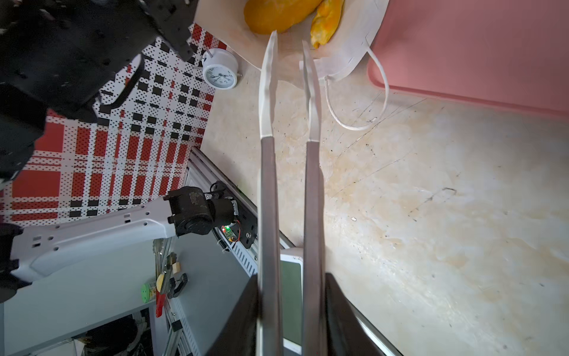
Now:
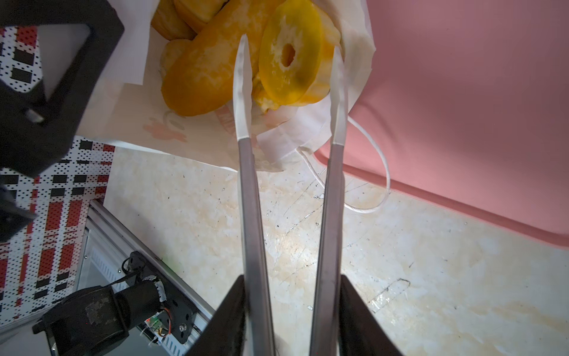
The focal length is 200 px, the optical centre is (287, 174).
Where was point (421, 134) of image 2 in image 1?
[482, 44]
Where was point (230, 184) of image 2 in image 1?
[295, 120]
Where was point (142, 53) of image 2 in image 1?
out of view
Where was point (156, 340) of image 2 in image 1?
[227, 249]
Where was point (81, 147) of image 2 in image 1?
[190, 104]
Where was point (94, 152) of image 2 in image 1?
[197, 109]
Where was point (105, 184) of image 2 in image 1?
[201, 136]
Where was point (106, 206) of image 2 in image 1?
[202, 149]
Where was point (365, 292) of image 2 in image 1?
[409, 202]
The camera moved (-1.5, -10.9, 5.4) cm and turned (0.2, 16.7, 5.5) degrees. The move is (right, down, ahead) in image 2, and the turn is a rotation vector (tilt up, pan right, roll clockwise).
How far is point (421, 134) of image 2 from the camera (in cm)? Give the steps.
Match in image 1: (482, 44)
Lens distortion: small, but non-square pixels can throw off triangulation
Estimated depth ≈ 21.4 cm
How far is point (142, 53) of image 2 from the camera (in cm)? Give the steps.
Match in image 1: out of view, so can't triangulate
Estimated depth ≈ 13.2 cm
